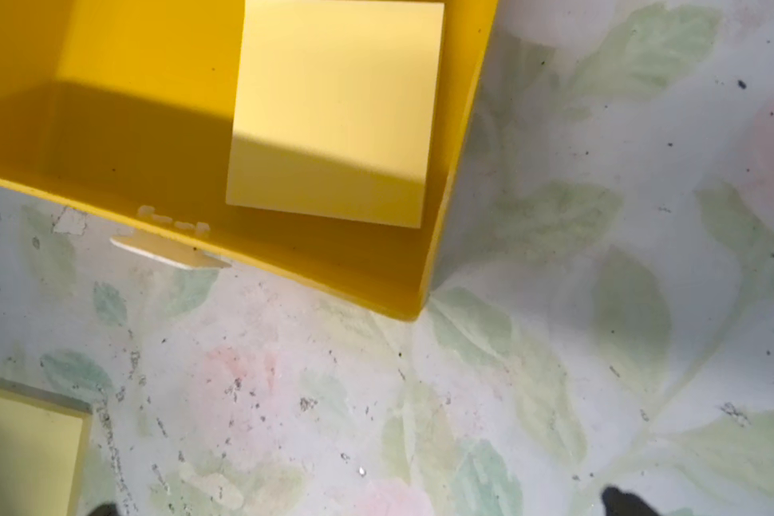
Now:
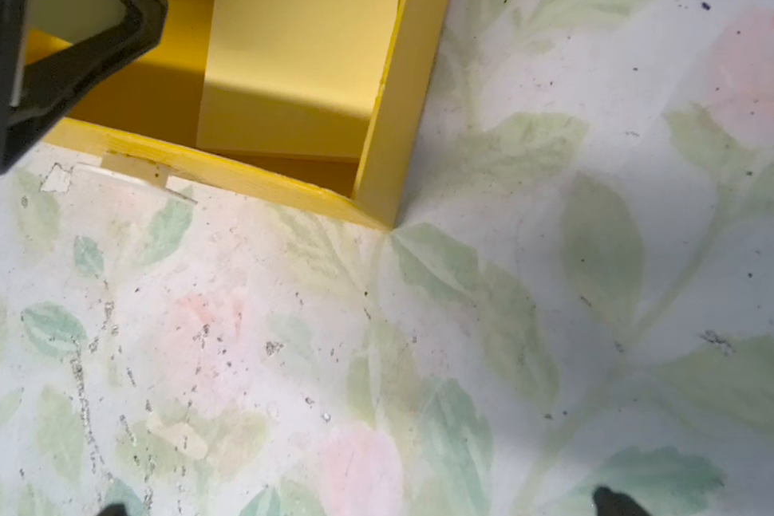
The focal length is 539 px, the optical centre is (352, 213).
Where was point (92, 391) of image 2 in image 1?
[121, 440]
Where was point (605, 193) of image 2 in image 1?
[636, 267]
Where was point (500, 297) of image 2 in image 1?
[533, 363]
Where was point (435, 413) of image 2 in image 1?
[468, 472]
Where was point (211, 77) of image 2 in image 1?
[240, 130]
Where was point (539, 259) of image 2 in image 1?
[571, 329]
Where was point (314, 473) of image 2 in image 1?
out of view
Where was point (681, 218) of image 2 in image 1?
[708, 295]
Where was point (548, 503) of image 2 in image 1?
out of view
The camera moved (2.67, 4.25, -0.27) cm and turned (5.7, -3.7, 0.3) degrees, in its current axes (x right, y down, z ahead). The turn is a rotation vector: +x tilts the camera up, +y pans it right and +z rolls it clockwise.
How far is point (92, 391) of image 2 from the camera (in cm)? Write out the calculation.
Same point in image 1: (121, 440)
Lens distortion: small, but non-square pixels can throw off triangulation
Depth by eye ≈ 22.4 cm
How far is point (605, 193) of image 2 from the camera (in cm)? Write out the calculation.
Same point in image 1: (636, 267)
Lens distortion: small
Corrected for the turn = (636, 267) rotated by (-5.7, 3.7, -0.3) degrees = (687, 323)
Disparity in y = 323 - 193 = 130 px
Pixels from centre = 323 - 213 = 110 px
Depth = (focal length × move down - pixels from centre × move ahead) / disparity = (539 × 4.25 - 110 × (-0.27)) / 130 = (2290.75 - (-29.7)) / 130 = 2320.45 / 130 = 17.8 cm
